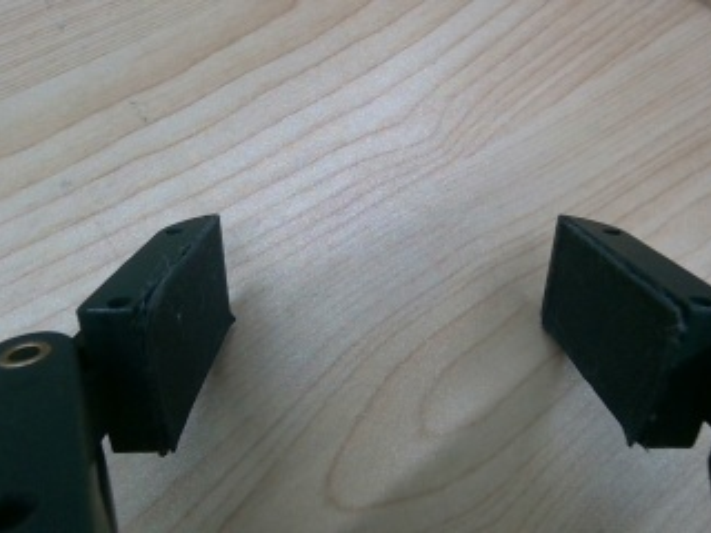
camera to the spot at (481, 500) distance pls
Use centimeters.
8.9 cm
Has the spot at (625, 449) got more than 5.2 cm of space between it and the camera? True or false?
true
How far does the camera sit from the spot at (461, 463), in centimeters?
9.2 cm
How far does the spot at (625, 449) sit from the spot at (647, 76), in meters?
0.105 m
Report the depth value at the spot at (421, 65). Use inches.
5.3 in
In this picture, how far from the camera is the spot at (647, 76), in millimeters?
136 mm
